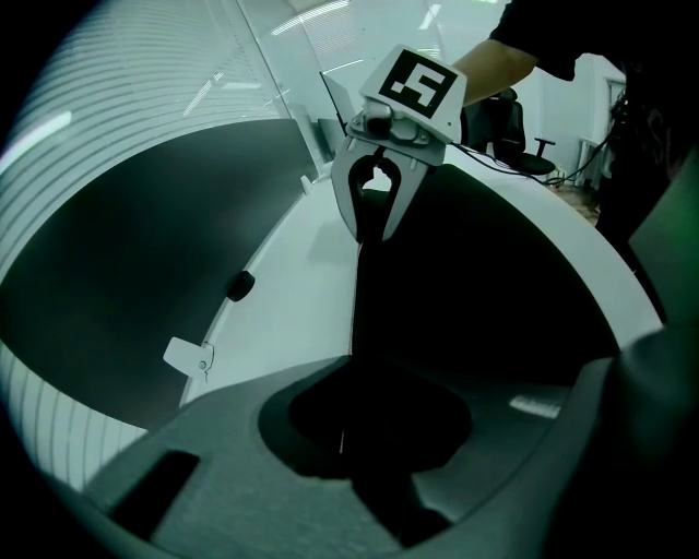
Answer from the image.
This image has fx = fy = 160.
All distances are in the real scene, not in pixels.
est. distance pixel (x=324, y=262) to pixel (x=329, y=297): 2.4 in
camera-to-pixel (x=248, y=331) distance: 7.0 in
d(pixel (x=322, y=146), pixel (x=232, y=385)): 41.5 in
farther from lens, pixel (x=324, y=262) or pixel (x=272, y=365): Pixel (x=324, y=262)
pixel (x=329, y=297) compared to pixel (x=322, y=146), nearer: Pixel (x=329, y=297)
lens-to-pixel (x=232, y=385) distance: 5.2 in
